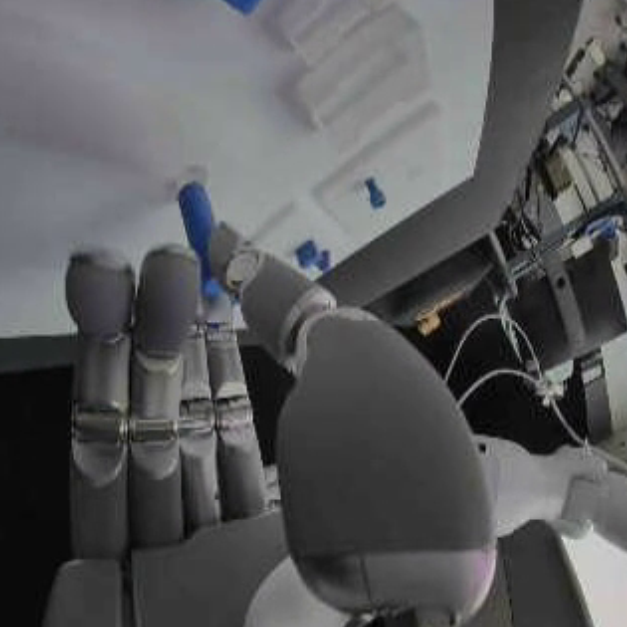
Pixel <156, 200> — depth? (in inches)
5.3

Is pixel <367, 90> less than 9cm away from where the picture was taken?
No

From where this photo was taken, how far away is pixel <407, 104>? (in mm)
162

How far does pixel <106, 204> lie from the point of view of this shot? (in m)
0.112

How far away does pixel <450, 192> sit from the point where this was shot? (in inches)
12.6

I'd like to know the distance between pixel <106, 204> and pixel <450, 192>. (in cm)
36.5

